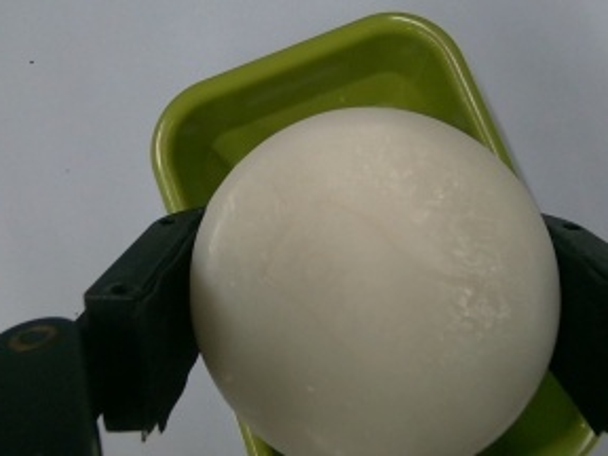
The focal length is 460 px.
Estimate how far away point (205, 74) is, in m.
0.168
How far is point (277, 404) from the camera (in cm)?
7.2
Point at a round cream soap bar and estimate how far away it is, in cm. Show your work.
Location: (376, 279)
Opposite edges: (193, 281), (556, 281)
Size in the image = 556 - 193 = 363 px
Actual size: about 6.0 cm
Depth = focal length * actual size / size in the image = 460 * 6.0 / 363 = 7.6 cm
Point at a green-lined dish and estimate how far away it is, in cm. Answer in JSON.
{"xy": [387, 62], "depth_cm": 13.8}
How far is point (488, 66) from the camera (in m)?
0.160
